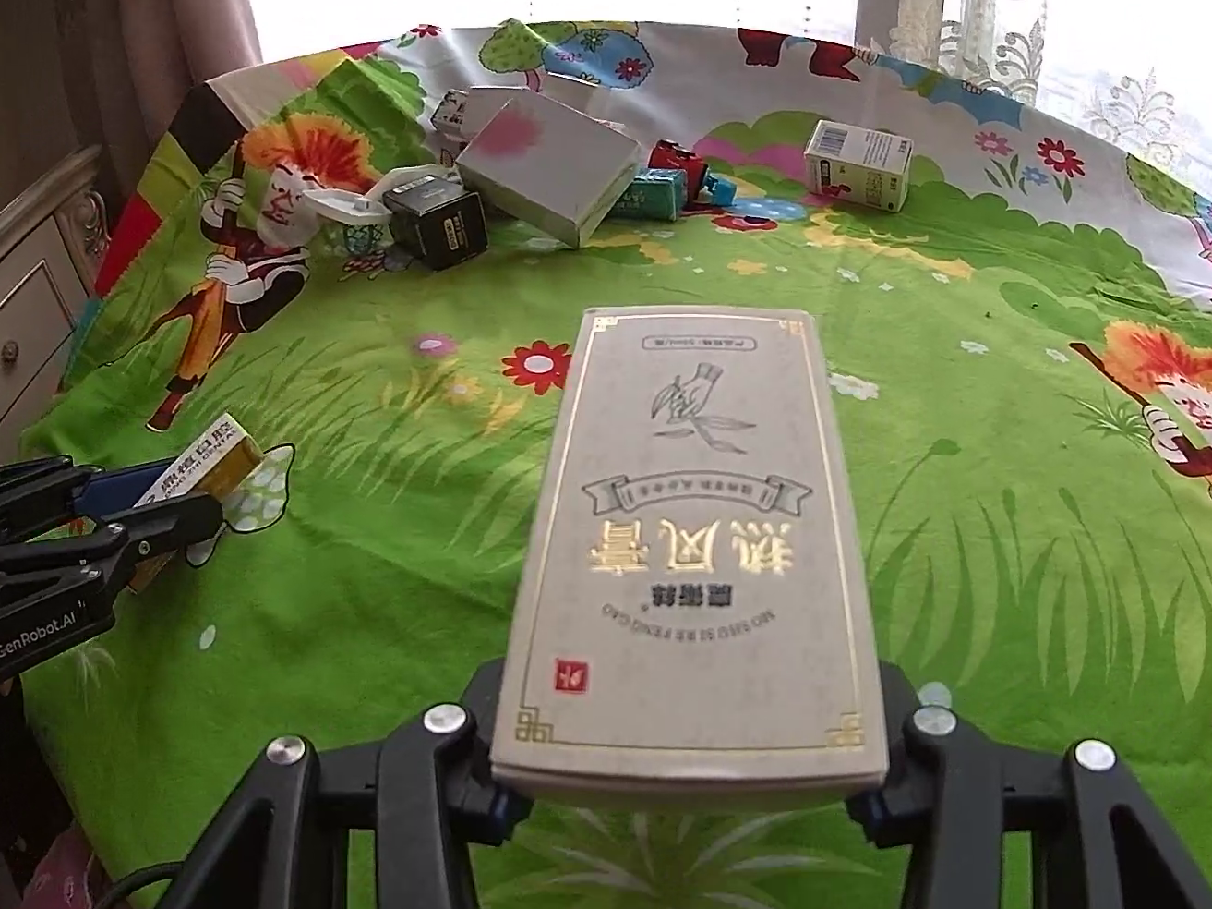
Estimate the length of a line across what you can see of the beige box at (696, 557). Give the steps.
Actual span ≈ 5.0 cm
Edges: (528, 555), (861, 559)
Span in the image = √((861 - 528)² + (559 - 555)²) = 333 px
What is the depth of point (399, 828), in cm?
5.1
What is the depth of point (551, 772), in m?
0.064
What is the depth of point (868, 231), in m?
0.327
